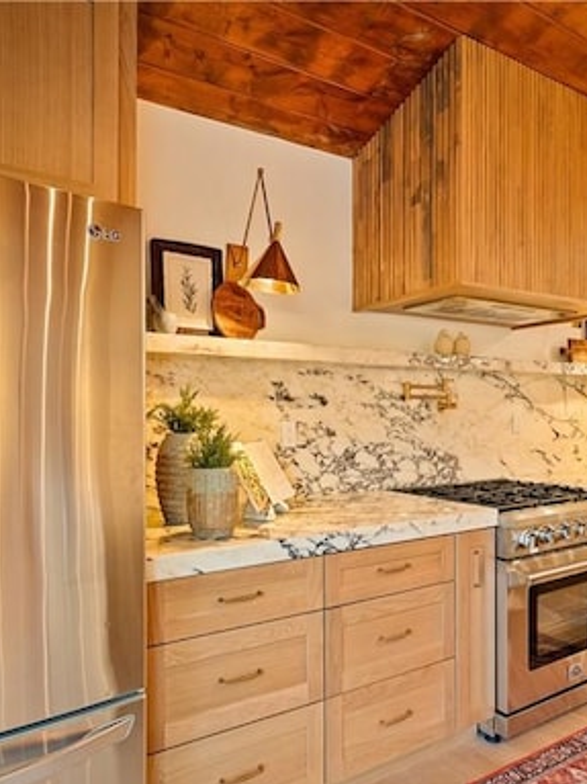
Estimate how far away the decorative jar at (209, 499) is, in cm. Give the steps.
Edge pixels: (212, 468), (212, 540)
Physical size ≈ 21.1 cm
Size in pixels = 540 − 468 = 72 px
Focal length ≈ 550 px
Depth = focal length × physical size / size in pixels = 550 × 21.1 / 72 = 161.2 cm
